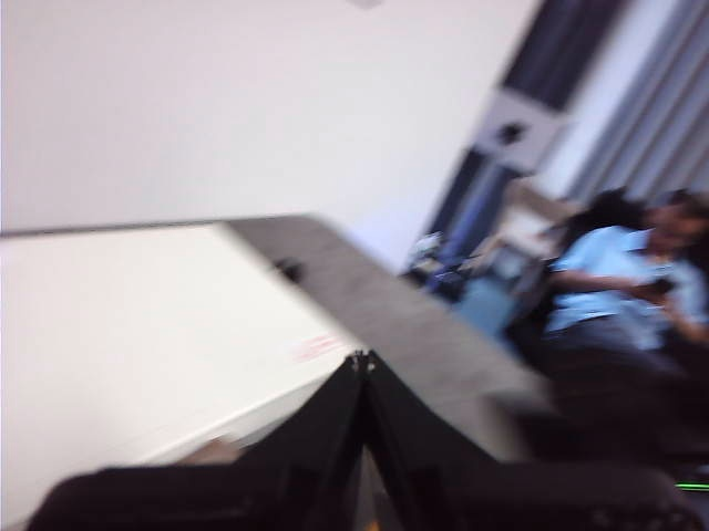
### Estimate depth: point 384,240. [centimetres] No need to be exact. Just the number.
133

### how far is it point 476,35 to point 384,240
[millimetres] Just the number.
535

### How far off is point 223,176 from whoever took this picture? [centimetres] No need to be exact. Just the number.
81

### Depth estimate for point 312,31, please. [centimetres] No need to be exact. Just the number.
79

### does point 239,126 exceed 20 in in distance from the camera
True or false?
True

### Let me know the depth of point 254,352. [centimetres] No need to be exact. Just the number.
37

